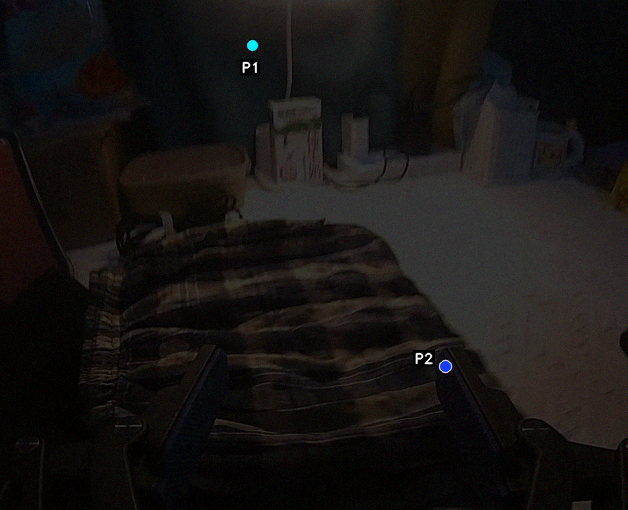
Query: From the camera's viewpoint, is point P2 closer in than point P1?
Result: yep
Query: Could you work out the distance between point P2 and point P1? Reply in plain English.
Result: Best guess: 461 mm.
